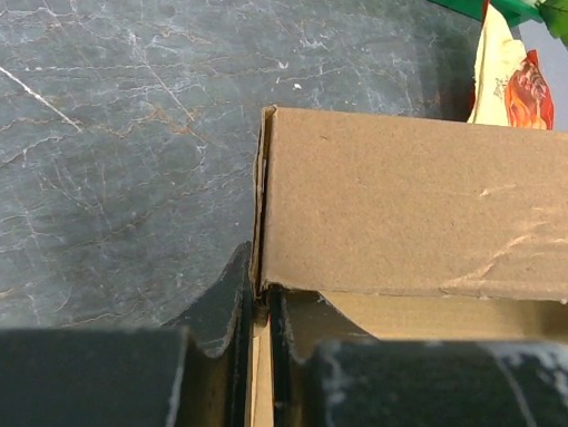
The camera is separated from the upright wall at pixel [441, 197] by 0.106 m.
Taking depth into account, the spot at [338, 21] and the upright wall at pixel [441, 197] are 0.424 m apart.
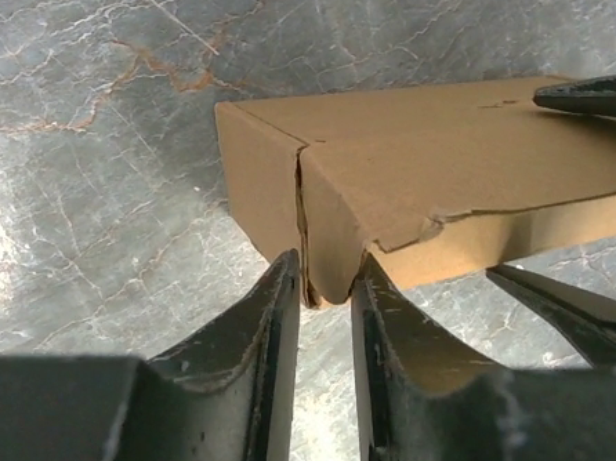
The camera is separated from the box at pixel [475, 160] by 0.147 m.
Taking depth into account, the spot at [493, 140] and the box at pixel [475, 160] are 0.019 m apart.
